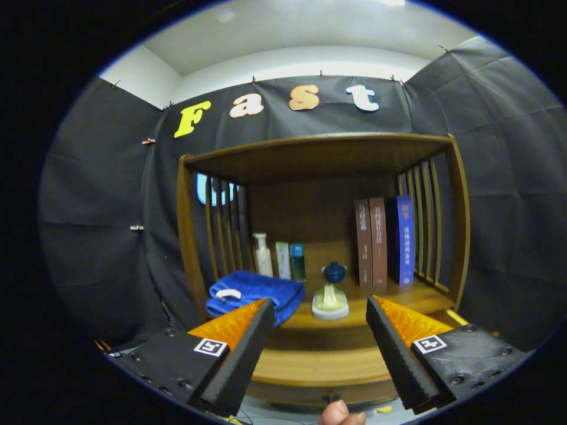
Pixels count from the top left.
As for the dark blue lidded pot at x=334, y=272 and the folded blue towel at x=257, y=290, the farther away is the dark blue lidded pot.
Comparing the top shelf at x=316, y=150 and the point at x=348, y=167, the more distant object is the point at x=348, y=167.
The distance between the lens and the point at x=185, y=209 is 13.8 inches.
